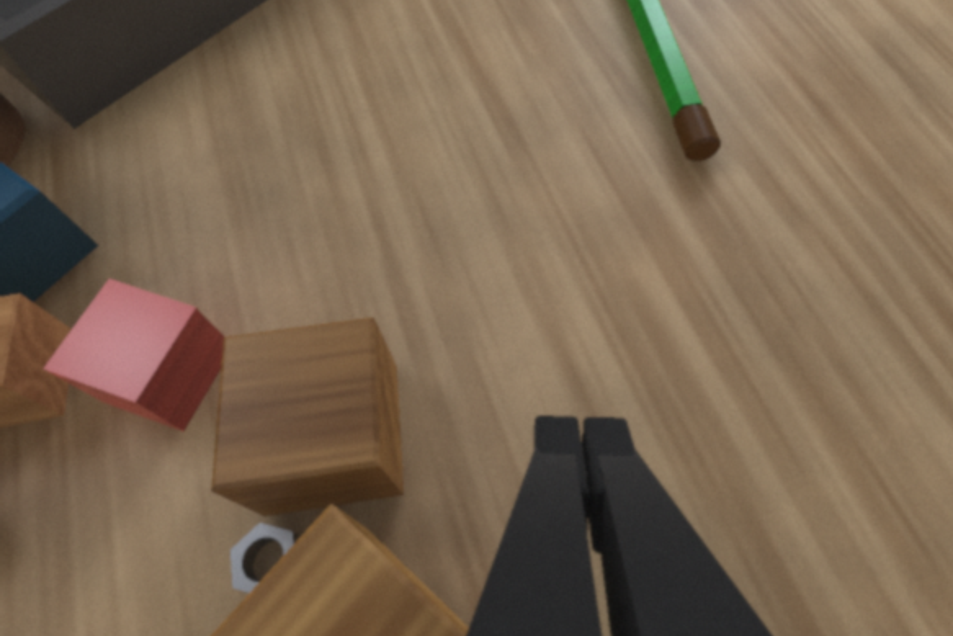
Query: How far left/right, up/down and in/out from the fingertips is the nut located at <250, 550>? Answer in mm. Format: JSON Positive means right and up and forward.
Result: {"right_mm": -69, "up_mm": -24, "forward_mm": -2}
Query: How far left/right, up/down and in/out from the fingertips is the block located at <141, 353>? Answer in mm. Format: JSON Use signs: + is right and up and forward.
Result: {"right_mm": -94, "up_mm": 16, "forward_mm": 8}
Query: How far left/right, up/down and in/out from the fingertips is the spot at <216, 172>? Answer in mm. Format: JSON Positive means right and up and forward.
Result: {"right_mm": -104, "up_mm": 51, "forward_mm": 68}
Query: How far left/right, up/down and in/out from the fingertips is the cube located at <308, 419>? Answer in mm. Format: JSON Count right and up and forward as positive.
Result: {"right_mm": -53, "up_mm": 8, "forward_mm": -8}
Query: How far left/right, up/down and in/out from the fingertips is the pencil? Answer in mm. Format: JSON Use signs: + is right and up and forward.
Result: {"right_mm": 28, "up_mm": 94, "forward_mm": 95}
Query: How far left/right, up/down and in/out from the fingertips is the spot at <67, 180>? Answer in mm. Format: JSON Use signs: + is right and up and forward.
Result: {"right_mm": -147, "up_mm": 49, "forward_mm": 65}
